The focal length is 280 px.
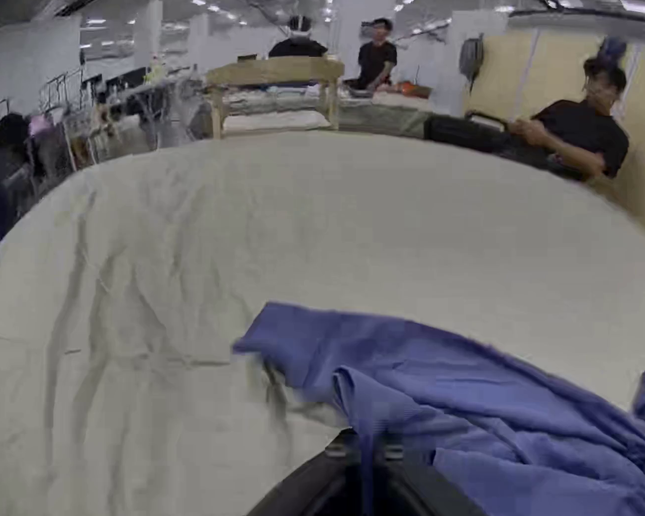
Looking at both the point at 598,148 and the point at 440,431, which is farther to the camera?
the point at 598,148

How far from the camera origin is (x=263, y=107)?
1573mm

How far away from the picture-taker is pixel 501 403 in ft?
0.470

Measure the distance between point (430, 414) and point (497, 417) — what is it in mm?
49

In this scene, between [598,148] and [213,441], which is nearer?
[213,441]

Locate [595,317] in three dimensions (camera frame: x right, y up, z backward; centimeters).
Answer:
(36.2, -6.4, -25.1)

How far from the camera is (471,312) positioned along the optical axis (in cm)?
26.0

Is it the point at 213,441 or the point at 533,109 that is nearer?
the point at 213,441

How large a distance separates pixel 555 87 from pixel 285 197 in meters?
2.139

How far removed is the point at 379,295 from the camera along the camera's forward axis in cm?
27.7

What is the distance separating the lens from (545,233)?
0.422 meters

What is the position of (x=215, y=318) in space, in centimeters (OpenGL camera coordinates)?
(-10.2, -5.2, -25.1)

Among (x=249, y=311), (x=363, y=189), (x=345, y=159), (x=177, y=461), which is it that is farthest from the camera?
(x=345, y=159)

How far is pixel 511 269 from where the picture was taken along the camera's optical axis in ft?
1.055

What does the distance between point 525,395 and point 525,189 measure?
67.0 centimetres

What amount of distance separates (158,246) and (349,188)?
12.22 inches

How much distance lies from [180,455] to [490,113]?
289.8cm

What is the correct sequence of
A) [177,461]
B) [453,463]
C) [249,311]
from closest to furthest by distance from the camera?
1. [453,463]
2. [177,461]
3. [249,311]

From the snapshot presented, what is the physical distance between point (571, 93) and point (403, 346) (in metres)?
2.122

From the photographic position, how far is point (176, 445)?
0.518 feet

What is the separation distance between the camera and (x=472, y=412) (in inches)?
5.64

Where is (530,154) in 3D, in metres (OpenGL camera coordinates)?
(0.803, 0.461, -0.897)

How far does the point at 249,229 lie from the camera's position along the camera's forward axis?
36.7 cm
